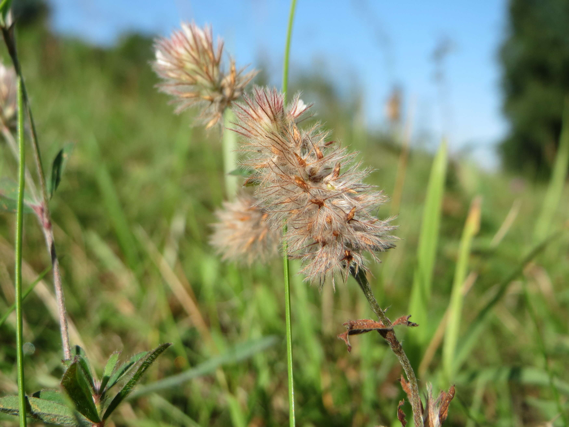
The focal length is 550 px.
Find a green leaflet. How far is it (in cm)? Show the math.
Position in the image: (135, 378)
Opposite edges: (103, 419), (166, 342)
Size in pixels = √((166 - 103)² + (419 - 342)²) = 99 px
Real size ≈ 1.1 cm
Depth = focal length · real size / size in pixels = 550 · 1.1 / 99 = 6.1 cm
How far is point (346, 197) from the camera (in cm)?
5.9
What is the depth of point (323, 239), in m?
0.06
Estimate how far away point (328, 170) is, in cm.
6.0
